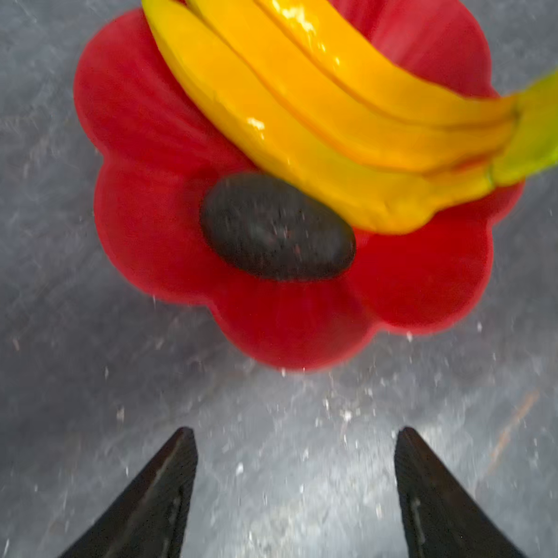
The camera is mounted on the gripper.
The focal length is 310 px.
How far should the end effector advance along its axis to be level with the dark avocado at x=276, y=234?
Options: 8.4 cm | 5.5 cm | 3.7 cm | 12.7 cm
8.4 cm
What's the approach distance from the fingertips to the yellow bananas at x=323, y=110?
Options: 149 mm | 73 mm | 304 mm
149 mm
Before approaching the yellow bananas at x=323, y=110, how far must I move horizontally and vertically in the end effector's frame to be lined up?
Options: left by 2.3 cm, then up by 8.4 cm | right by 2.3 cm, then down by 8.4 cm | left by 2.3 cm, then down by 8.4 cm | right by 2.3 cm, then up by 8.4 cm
right by 2.3 cm, then up by 8.4 cm
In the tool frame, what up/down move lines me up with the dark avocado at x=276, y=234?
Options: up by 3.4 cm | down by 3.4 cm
up by 3.4 cm
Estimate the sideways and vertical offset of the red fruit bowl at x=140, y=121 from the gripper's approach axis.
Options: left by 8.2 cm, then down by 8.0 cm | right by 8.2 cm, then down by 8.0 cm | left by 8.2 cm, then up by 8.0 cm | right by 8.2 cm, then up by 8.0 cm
left by 8.2 cm, then up by 8.0 cm
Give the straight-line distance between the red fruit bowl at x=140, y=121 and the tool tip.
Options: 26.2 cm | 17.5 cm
17.5 cm
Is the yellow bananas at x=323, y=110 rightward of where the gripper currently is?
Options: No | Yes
Yes
